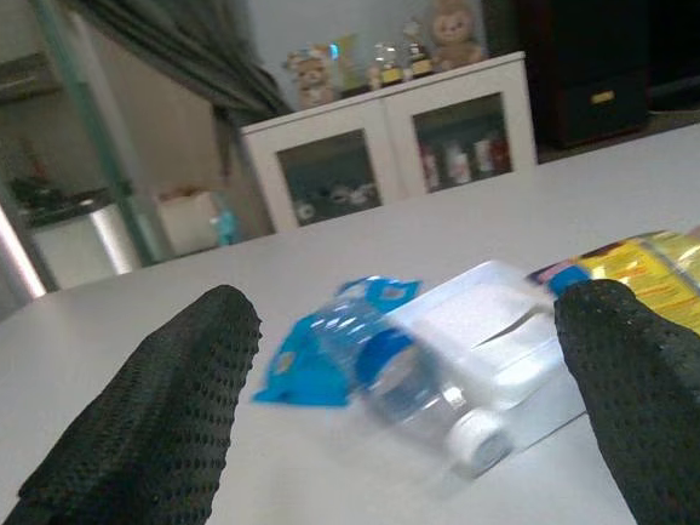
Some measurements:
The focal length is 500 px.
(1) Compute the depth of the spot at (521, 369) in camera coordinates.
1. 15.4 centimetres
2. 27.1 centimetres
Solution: 2
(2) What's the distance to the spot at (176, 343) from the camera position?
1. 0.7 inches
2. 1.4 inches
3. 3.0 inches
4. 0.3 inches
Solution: 3
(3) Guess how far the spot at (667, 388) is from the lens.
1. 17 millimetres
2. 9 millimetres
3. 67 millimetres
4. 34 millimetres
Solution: 3
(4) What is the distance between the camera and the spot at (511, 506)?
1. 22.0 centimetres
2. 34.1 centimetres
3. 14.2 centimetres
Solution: 1
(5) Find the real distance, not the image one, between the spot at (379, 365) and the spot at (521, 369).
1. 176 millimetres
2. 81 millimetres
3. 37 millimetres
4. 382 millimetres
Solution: 2
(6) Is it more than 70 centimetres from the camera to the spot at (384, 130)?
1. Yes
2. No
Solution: 1
